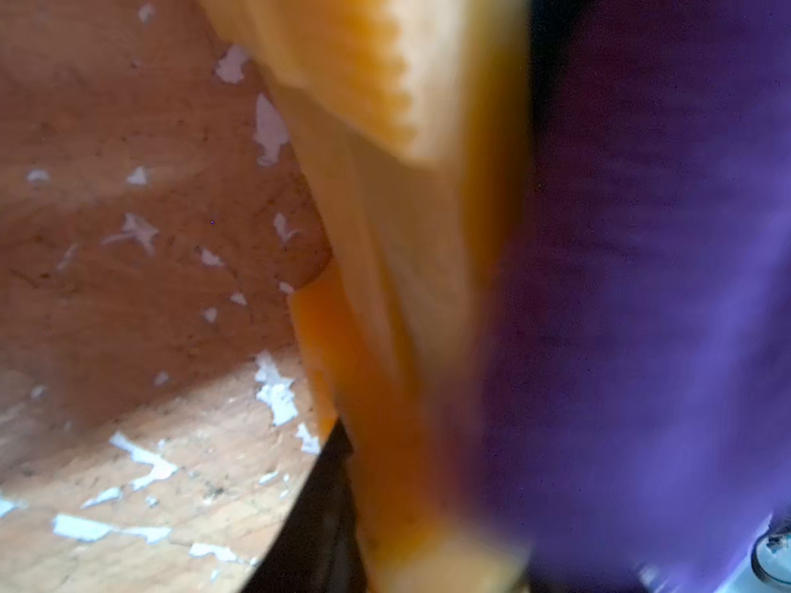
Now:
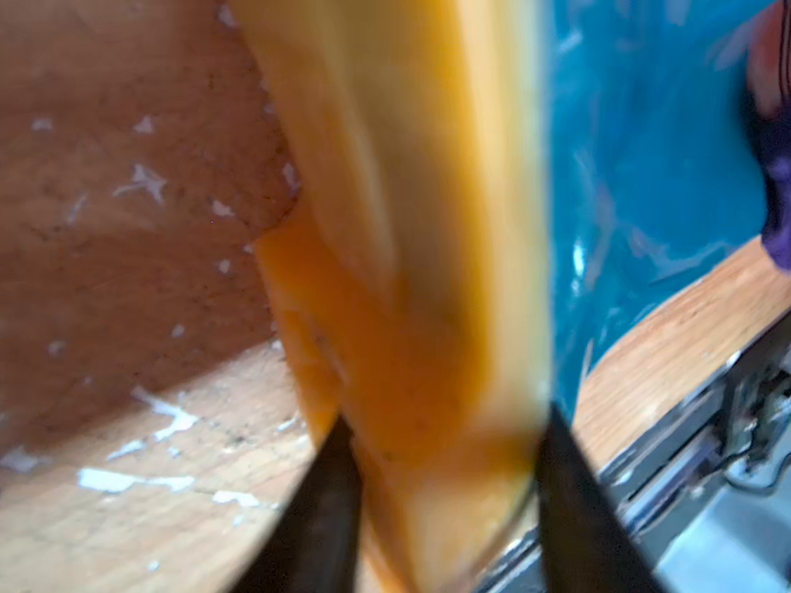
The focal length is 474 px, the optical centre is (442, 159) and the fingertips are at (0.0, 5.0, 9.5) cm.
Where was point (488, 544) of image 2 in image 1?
out of view
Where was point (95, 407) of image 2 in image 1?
[74, 453]
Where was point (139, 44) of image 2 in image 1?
[136, 99]
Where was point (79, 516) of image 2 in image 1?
[52, 563]
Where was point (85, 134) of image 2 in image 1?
[79, 185]
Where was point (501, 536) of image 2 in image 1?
out of view
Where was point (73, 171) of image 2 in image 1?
[65, 220]
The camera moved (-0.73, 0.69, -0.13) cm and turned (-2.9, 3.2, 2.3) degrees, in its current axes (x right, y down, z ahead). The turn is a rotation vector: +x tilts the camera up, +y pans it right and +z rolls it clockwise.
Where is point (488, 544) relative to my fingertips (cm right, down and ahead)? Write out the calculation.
In image 1: out of view, so can't triangulate
Depth by eye ~ 8.4 cm
Right of the camera ~ 0.8 cm
Down from the camera ~ 6.4 cm
From the fingertips = (right, down, depth) - fingertips = (0.8, 6.4, 8.4) - (0.0, 5.0, 9.5) = (0.8, 1.4, -1.1) cm
If I closed now, would that point be between the fingertips? yes
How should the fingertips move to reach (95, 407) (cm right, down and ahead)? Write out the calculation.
In image 1: (74, 453)
Lens distortion: small
Without the rotation = (74, 453) rotated by (2.9, -3.2, -2.3) degrees = (54, 448)
Parallax in x = 54 - 95 = -41 px
Pixels from centre = 54 - 442 = -388 px
Depth = (focal length * move right - pixels from centre * move ahead) / parallax = (474 * (-0.73) - (-388) * (-0.13)) / (-41) = (-346.02 - 50.44) / (-41) = -396.46 / (-41) = 9.7 cm
Right of the camera ~ -7.1 cm
Down from the camera ~ 4.8 cm
From the fingertips = (right, down, depth) - fingertips = (-7.1, 4.8, 9.7) - (0.0, 5.0, 9.5) = (-7.1, -0.2, 0.2) cm
If I closed now, would that point be between the fingertips? no
